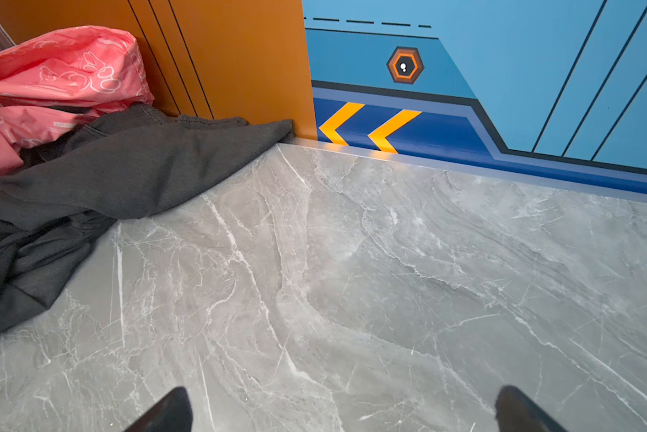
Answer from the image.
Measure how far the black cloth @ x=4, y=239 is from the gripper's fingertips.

The fingertips are 17.2 inches from the black cloth @ x=4, y=239.

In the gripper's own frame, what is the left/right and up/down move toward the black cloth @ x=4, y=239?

The alignment correction needed for the black cloth @ x=4, y=239 in the gripper's frame is 14.3 inches left and 2.9 inches down.

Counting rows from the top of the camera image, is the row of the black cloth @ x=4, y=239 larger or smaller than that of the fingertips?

The row number is smaller for the black cloth @ x=4, y=239.

